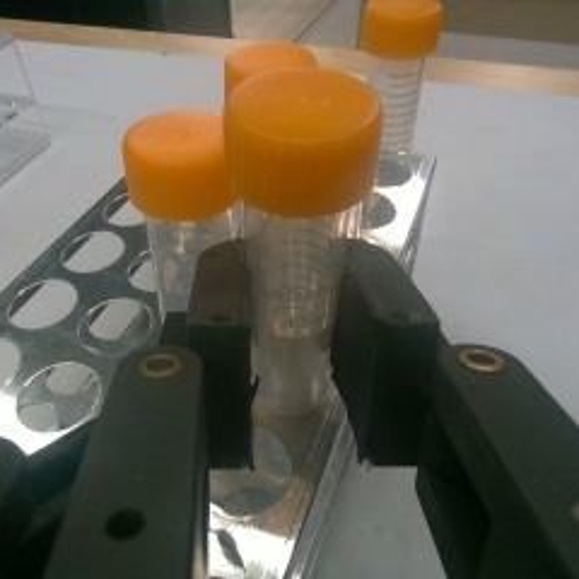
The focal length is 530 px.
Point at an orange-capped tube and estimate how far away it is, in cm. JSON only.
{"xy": [259, 56], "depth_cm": 10.2}
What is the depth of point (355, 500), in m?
0.175
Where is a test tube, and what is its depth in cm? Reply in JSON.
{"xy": [172, 145], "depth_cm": 7.8}
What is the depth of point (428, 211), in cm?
28.4
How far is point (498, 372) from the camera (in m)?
0.071
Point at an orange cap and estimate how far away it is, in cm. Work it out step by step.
Location: (401, 25)
Edge pixels: (363, 28), (440, 28)
Size in the image = 440 - 363 = 77 px
True size ≈ 2.0 cm
Distance from the camera = focal length * true size / size in the image = 530 * 2.0 / 77 = 13.8 cm
